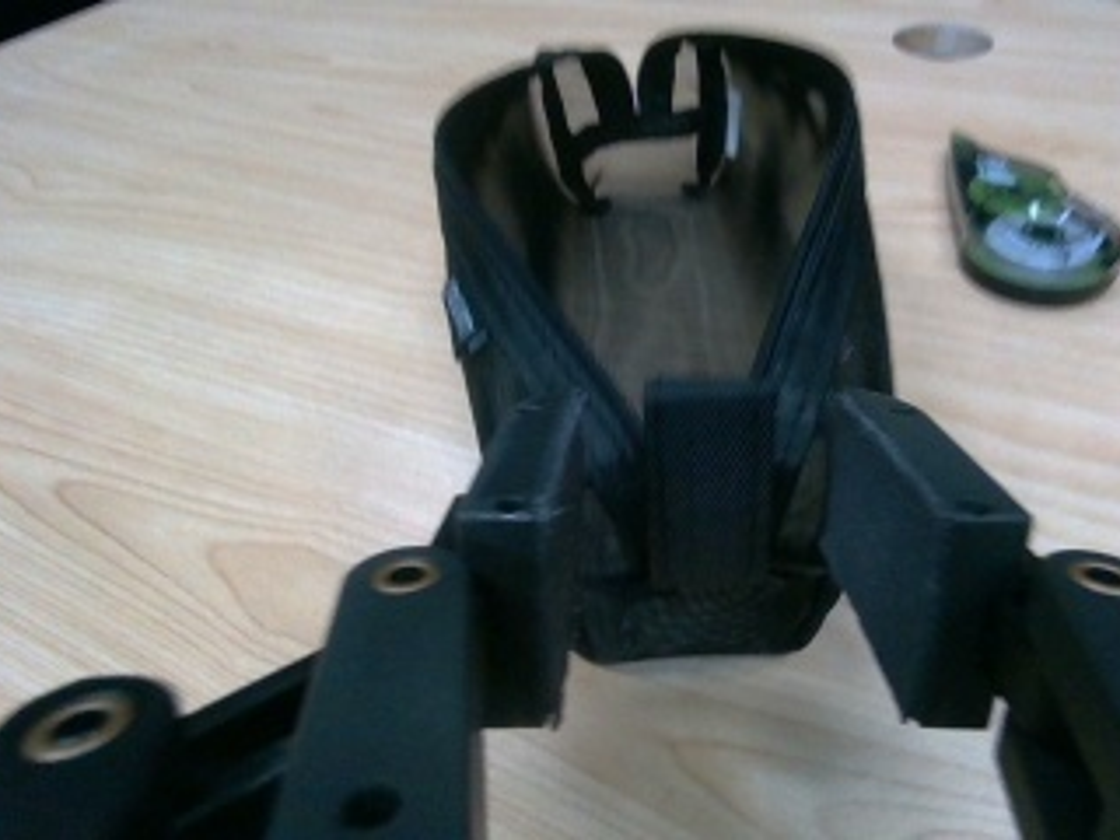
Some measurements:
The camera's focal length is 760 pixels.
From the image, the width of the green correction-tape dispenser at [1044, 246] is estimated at 6 cm.
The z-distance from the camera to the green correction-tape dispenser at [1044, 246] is 24 cm.
